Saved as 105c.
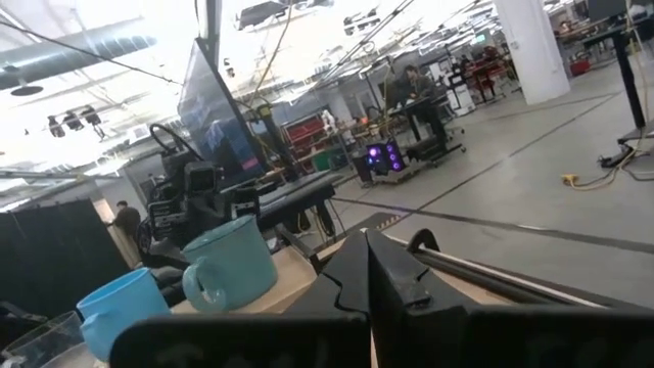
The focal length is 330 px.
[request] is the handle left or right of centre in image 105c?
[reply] Left
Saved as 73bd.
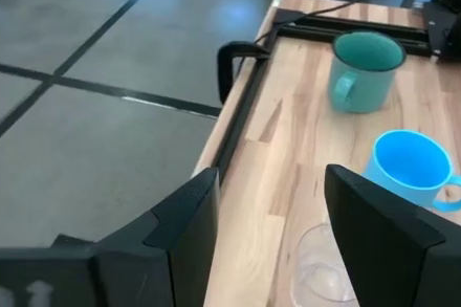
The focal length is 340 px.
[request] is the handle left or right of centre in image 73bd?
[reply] Right
